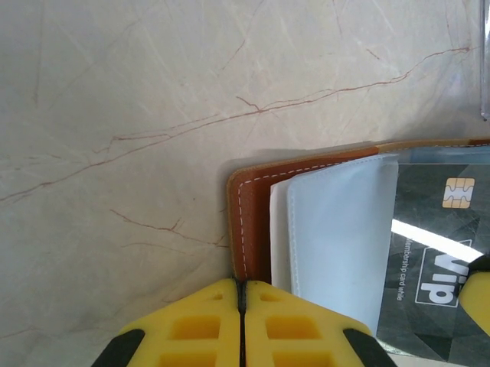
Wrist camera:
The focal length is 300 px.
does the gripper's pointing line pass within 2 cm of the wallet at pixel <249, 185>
No.
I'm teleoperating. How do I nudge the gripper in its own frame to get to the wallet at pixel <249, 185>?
Right: 0.2 cm, then up: 3.5 cm, then forward: 0.7 cm.
